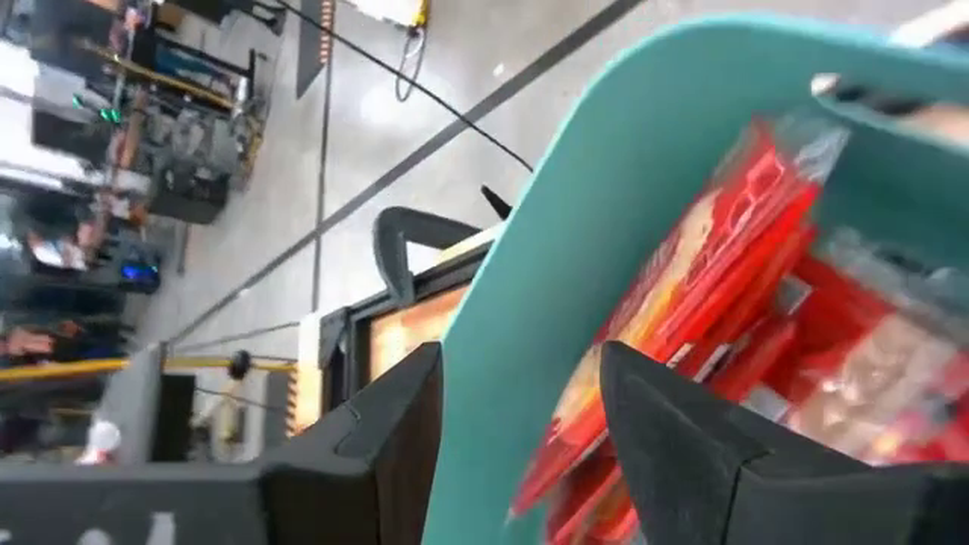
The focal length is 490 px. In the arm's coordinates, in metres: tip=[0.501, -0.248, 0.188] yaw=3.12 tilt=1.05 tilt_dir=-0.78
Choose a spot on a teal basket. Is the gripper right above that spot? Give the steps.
Teal basket: pixel (721, 70)
Spot straight below the gripper: (785, 385)
Error right in the picture ≈ 0.019 m (as if seen from straight overhead; perspective puts the point's pixel left of the landing spot)
Error up in the picture ≈ 0.104 m
Picture right, in the arm's axes = (cos(yaw), sin(yaw)) = (cos(3.12), sin(3.12)) = (-1.000, 0.022)
Picture up, in the arm's axes = (-sin(yaw), cos(yaw)) = (-0.022, -1.000)
Move = error right * picture right + error up * picture up = 0.019 * (-1.000, 0.022) + 0.104 * (-0.022, -1.000) = (-0.021, -0.104) m
Goal = tip + move = (0.501, -0.248) + (-0.021, -0.104) = (0.480, -0.352) m
Length of the move = sqrt((-0.021)^2 + (-0.104)^2) = 0.106 m
Lined up (within 0.02 m)? 0.106 >= 0.02, so no
